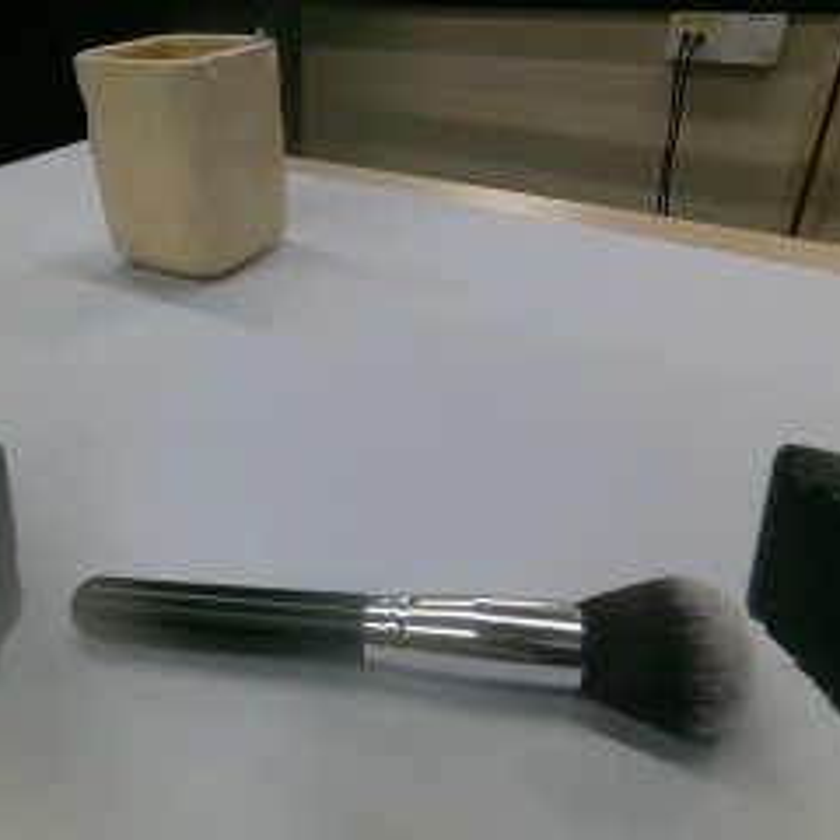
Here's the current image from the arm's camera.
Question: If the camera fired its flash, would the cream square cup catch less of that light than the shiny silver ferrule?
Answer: Yes

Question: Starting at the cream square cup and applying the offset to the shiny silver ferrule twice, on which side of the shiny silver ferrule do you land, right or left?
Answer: Right

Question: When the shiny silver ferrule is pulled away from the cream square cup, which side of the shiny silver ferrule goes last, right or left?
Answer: Left

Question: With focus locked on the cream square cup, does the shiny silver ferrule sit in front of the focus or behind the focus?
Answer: In front of the focus

